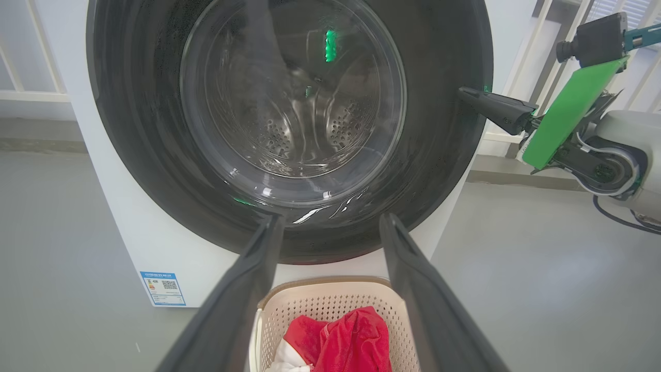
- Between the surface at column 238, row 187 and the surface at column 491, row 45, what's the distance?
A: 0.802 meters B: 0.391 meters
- B
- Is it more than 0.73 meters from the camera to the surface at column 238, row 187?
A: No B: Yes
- A
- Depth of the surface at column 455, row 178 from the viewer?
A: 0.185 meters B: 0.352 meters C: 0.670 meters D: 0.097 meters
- B
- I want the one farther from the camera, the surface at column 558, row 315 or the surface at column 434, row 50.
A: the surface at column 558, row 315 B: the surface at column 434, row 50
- A
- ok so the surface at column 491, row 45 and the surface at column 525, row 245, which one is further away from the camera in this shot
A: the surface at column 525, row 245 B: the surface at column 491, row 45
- A
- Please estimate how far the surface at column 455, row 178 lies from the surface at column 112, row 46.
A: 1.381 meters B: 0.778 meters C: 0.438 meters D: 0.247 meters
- C
